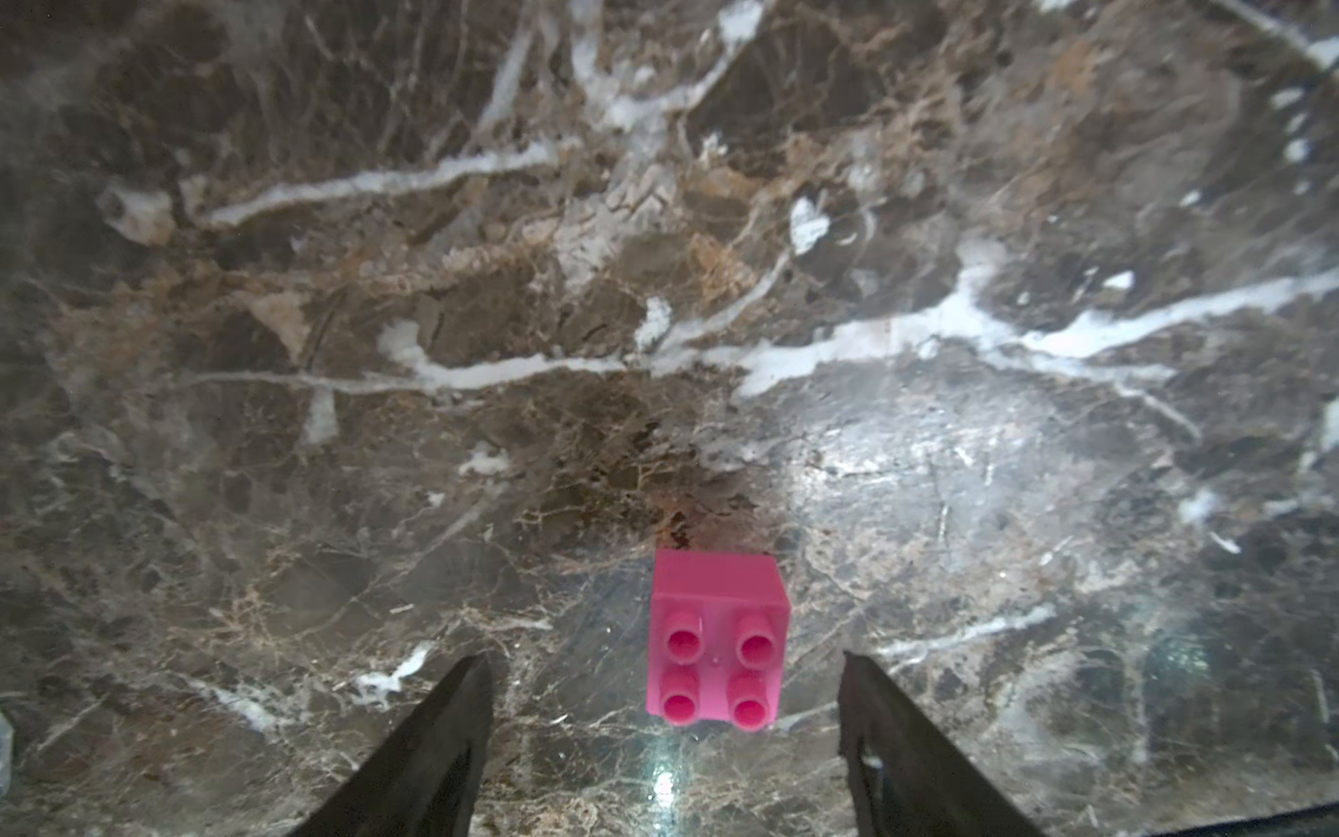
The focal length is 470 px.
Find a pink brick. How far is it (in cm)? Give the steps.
Location: (718, 594)
Edge pixels: (650, 634), (785, 645)
Apparent size = sqrt((785 - 650)^2 + (645 - 634)^2) = 135 px
Real size ≈ 2.9 cm
Distance from the camera = focal length * real size / apparent size = 470 * 2.9 / 135 = 10.1 cm
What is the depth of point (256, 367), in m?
0.114
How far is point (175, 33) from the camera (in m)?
0.097
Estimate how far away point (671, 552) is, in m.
0.117
